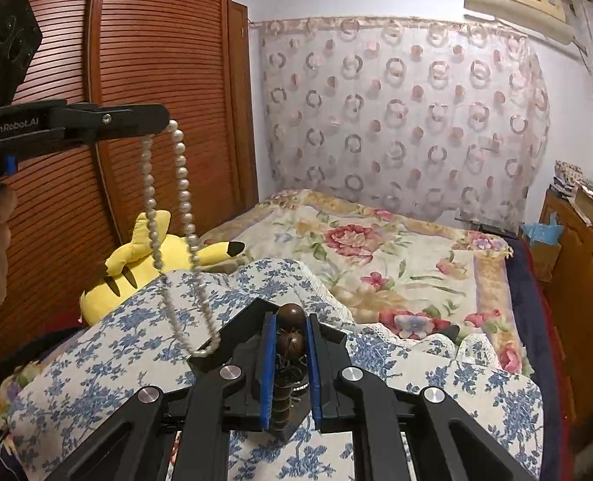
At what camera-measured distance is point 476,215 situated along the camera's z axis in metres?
1.699

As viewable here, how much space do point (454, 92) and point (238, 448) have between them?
210.7 cm

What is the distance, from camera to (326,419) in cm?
6.2

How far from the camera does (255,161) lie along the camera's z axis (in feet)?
7.581

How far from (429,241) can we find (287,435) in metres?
1.113

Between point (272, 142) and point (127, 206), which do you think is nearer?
point (127, 206)

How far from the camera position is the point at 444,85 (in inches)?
56.28

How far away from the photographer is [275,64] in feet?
6.192

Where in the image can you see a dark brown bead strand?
[287,335]

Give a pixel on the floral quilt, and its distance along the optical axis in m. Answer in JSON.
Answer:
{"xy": [378, 249], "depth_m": 1.075}

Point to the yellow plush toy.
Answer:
(149, 262)

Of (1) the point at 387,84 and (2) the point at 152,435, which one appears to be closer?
(2) the point at 152,435

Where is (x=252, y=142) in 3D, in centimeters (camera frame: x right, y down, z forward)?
(-38.0, -86.2, 218.8)

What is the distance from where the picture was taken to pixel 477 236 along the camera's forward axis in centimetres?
111.8

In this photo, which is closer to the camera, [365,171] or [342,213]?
[342,213]

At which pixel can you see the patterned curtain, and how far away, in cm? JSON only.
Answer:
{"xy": [400, 108], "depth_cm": 166.4}

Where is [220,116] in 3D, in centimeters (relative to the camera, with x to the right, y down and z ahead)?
(-36.6, -61.6, 117.1)

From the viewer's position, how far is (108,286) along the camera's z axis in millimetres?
563

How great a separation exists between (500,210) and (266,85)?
2142mm

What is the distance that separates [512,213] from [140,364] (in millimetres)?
2248

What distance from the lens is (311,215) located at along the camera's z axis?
133.5 cm
